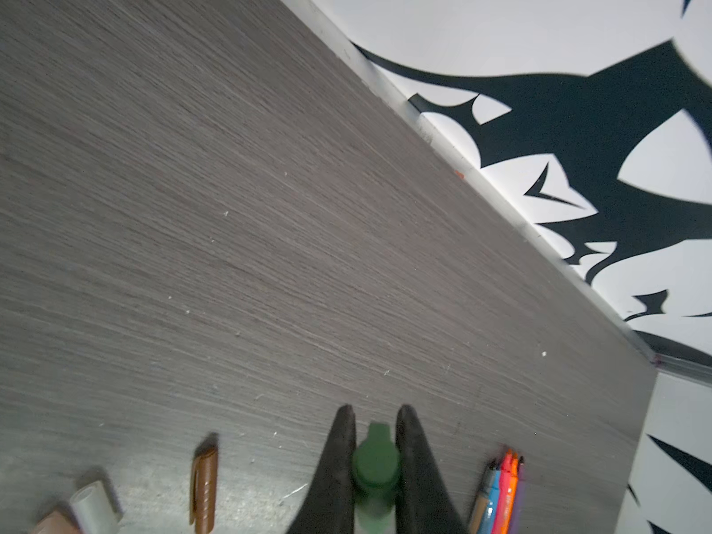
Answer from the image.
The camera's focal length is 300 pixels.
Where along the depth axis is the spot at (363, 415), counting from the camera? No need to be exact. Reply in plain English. Roughly 12 in.
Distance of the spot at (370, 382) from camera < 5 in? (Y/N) N
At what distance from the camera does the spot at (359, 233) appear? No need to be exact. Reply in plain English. About 11 in.
